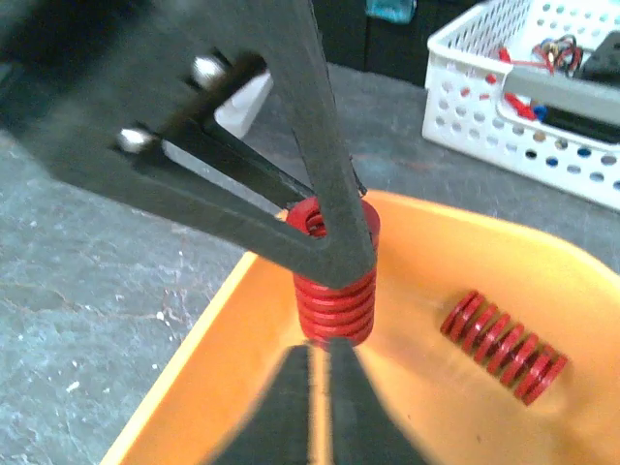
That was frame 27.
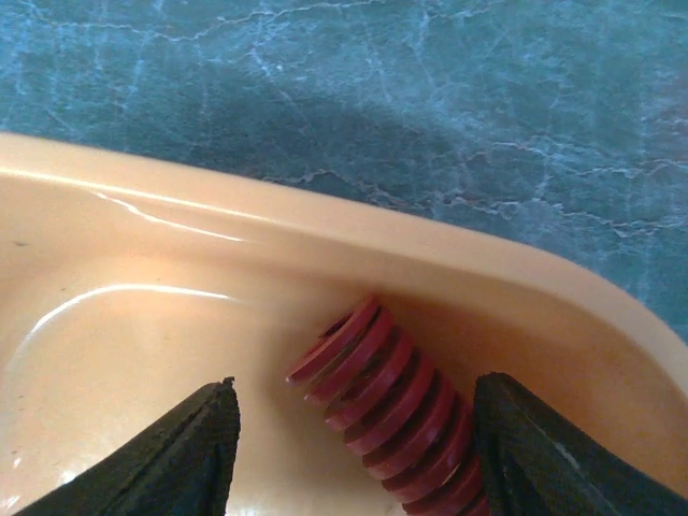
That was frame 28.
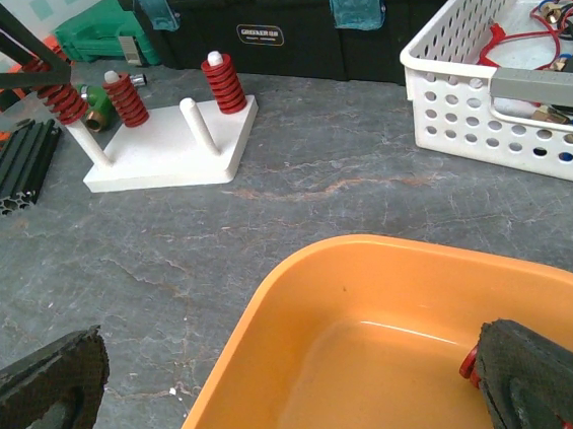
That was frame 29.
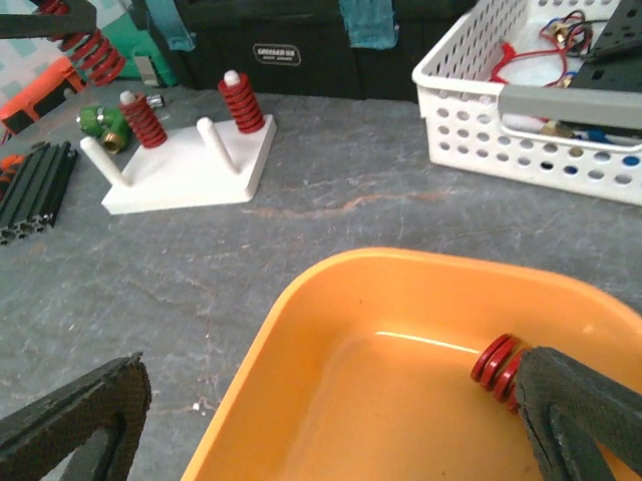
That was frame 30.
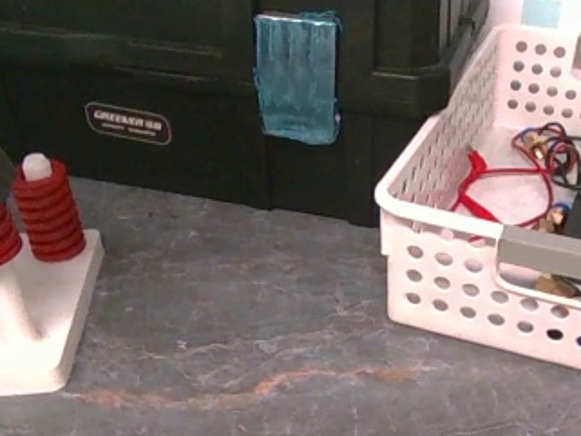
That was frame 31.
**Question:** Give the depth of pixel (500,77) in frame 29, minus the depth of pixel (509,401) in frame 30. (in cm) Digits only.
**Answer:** 4.1

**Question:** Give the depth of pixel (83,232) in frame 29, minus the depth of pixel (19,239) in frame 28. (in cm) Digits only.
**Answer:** 26.9

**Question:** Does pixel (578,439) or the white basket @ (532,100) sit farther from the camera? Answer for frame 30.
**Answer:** white basket @ (532,100)

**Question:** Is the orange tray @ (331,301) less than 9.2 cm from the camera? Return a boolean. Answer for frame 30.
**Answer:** false

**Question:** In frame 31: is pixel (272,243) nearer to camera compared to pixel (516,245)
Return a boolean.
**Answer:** false

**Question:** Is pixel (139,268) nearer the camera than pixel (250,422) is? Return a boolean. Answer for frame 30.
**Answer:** false

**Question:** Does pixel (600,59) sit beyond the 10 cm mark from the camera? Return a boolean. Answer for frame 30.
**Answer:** true

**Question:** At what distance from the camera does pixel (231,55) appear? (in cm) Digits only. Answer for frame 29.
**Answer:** 45.7

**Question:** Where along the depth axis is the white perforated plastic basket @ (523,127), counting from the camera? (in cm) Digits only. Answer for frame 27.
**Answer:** 26.1

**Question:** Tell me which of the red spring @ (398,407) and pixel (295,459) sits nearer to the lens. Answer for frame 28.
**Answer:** red spring @ (398,407)

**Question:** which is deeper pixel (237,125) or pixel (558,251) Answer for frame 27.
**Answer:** pixel (237,125)

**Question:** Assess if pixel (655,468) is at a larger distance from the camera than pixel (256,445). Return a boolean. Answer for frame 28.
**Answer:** false

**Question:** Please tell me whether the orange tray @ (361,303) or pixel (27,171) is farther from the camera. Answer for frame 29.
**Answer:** pixel (27,171)

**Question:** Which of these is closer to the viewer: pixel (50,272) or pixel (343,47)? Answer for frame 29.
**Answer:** pixel (50,272)

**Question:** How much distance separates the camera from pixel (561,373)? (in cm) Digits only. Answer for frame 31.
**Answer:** 33.5

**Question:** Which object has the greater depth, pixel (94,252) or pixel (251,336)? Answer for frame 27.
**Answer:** pixel (94,252)

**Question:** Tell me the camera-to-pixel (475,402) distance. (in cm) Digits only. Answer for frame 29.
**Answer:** 19.1

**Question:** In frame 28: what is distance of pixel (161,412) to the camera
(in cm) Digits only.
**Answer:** 10.9

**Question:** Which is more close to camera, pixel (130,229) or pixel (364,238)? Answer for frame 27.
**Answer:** pixel (364,238)

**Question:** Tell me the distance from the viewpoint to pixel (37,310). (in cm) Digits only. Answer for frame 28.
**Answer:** 10.6

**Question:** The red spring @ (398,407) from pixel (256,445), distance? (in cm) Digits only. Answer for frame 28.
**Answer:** 4.7

